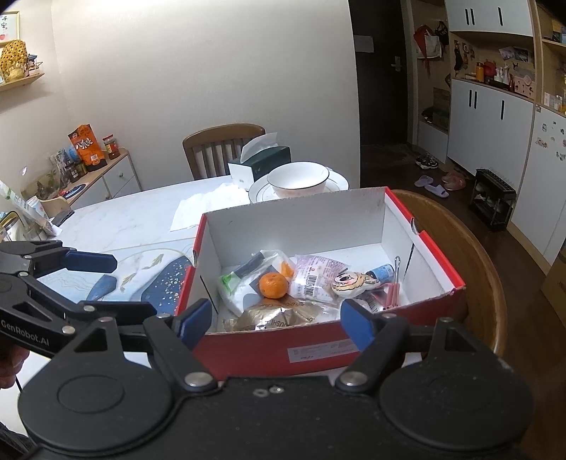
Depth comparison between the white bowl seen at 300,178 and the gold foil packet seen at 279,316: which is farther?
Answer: The white bowl
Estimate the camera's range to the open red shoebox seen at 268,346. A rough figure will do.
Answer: 23cm
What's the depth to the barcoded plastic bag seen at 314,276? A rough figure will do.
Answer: 33cm
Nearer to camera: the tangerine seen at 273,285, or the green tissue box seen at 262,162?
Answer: The tangerine
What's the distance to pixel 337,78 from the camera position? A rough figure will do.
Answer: 111cm
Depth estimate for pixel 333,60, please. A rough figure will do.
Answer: 105cm
